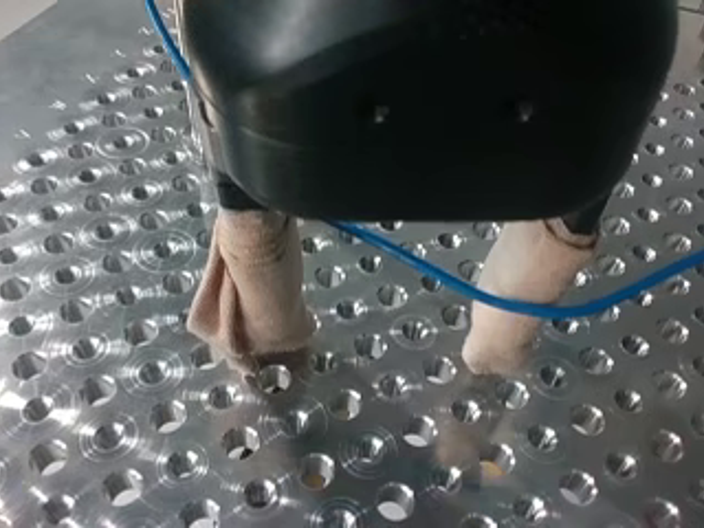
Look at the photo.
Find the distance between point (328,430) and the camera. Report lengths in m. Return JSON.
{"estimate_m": 0.168}
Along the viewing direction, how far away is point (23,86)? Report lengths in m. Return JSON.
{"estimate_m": 0.259}
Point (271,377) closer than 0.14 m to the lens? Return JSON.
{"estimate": false}
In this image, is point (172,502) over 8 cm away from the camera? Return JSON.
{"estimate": true}
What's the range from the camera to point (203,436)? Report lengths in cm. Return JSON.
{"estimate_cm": 16.5}
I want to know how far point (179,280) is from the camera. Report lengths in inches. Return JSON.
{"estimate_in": 7.9}
